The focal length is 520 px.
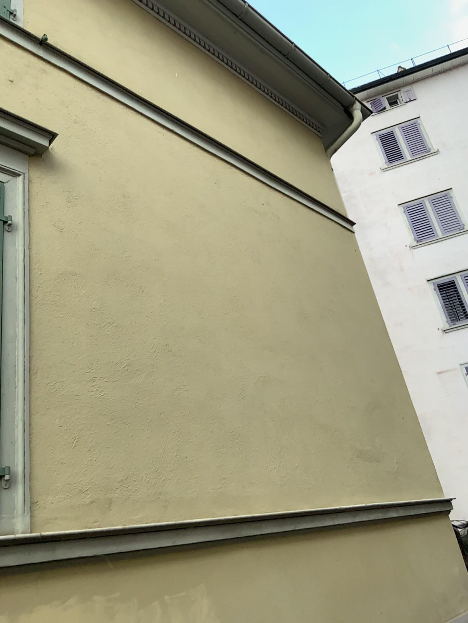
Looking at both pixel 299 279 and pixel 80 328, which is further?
pixel 299 279

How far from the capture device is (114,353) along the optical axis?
2.67 metres

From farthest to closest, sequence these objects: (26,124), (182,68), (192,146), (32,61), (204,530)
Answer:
(182,68), (192,146), (32,61), (26,124), (204,530)

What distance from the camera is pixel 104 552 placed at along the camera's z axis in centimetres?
213

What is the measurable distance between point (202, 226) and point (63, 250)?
4.05 ft

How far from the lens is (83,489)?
7.32 feet

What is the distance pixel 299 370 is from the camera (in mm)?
3801

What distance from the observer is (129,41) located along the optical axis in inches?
163

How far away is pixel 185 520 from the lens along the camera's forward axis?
2494mm

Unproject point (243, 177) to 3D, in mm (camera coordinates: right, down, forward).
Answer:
(77, -1147, 4516)

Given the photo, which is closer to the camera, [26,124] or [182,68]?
[26,124]

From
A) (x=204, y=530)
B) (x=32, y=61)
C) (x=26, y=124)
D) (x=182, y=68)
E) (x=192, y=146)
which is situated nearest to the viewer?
(x=204, y=530)

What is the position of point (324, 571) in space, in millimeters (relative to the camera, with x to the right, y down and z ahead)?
(523, 1537, 3053)

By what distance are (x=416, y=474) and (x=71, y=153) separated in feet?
12.1

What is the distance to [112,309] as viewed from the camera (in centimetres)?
279

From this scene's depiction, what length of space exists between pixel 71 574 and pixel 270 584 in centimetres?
115

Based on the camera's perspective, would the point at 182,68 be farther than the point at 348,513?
Yes

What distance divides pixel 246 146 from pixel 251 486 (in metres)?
3.19

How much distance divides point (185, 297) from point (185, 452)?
3.24 feet

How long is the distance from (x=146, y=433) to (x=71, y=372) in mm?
484

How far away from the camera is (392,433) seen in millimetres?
4371

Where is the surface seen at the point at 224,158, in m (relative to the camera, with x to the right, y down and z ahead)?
(-0.09, -1.29, 4.41)

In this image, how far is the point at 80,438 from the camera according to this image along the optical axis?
233 cm
